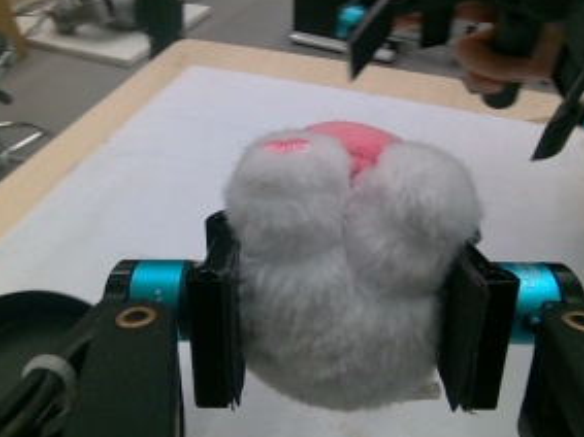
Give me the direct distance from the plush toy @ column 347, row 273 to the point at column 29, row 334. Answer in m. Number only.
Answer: 0.311
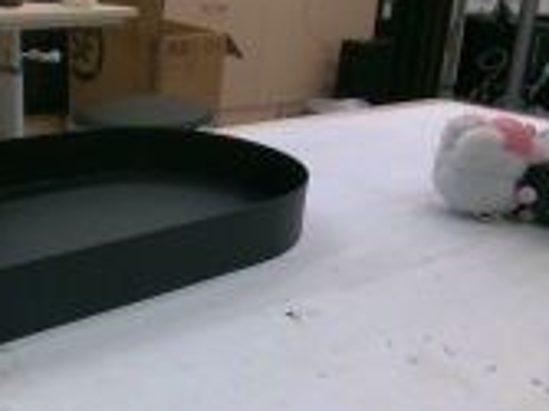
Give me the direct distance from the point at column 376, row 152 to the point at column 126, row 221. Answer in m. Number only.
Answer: 0.245
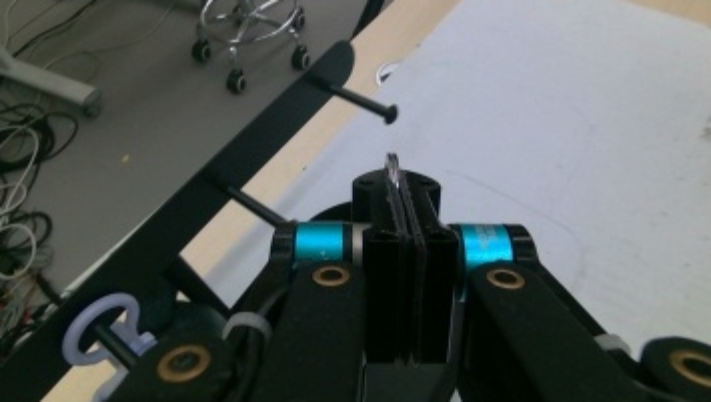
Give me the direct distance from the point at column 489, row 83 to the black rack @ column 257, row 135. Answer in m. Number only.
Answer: 0.335
